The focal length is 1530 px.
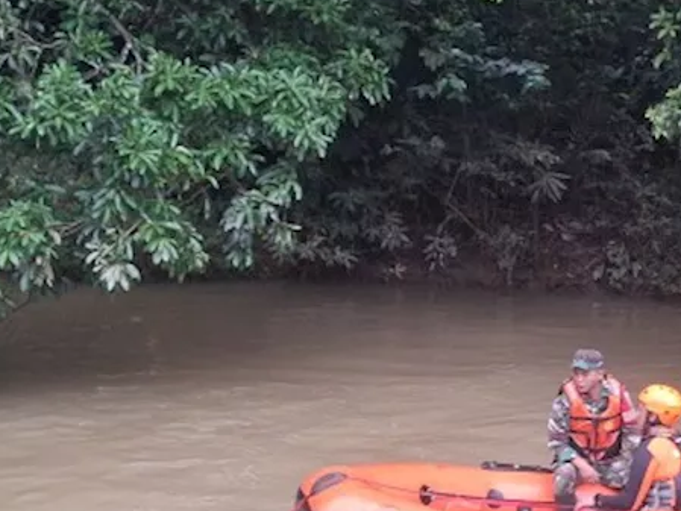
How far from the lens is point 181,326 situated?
41.4 ft

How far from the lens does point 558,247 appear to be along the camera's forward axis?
14.1m

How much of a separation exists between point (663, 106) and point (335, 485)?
409cm

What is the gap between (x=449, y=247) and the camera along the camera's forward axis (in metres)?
14.1

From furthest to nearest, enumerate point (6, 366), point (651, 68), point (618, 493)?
point (651, 68) > point (6, 366) > point (618, 493)

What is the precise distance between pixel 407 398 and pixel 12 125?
9.56ft

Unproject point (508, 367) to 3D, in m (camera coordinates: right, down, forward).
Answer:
(1.18, 0.79, 10.69)

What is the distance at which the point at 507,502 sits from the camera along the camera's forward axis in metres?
7.11

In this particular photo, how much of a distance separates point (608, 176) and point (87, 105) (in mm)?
6200

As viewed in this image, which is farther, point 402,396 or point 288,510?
point 402,396

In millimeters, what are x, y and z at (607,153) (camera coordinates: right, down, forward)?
(2438, -939, 13903)

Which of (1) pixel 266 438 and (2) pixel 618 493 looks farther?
(1) pixel 266 438

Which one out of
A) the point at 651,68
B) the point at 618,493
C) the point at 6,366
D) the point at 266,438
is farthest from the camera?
the point at 651,68

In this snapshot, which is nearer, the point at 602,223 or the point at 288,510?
the point at 288,510

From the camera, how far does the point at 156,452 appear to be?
8.76 meters

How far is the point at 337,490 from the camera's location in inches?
261

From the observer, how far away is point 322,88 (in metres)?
10.00

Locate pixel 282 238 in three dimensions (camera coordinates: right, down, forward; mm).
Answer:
(-355, -103, 9905)

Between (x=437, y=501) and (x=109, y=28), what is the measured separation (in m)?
4.72

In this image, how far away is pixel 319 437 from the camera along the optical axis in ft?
29.6

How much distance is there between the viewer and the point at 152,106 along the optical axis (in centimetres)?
971

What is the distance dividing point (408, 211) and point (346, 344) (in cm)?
314

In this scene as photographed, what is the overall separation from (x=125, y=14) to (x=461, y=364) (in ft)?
10.8
